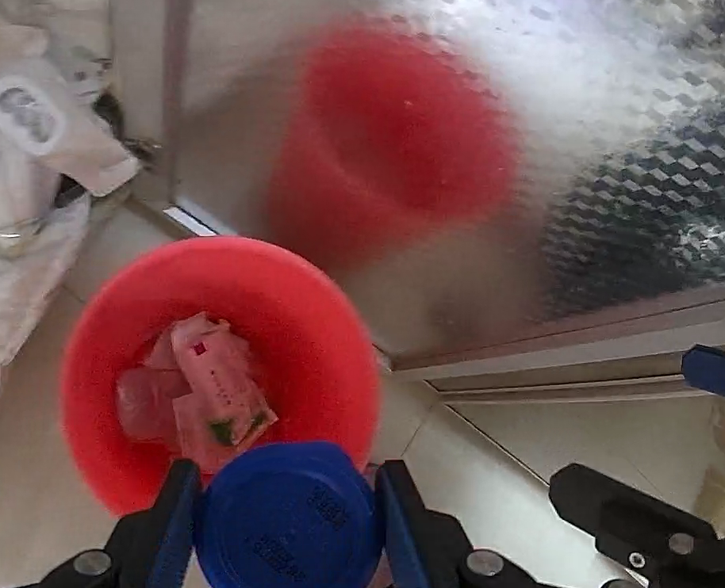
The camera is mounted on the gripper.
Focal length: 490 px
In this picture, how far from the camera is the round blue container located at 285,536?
I'd estimate 0.092 m.
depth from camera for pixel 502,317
It's about 0.336 m away.
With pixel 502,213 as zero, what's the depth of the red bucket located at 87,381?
0.046 m.
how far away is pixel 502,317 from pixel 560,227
roughly 0.115 m
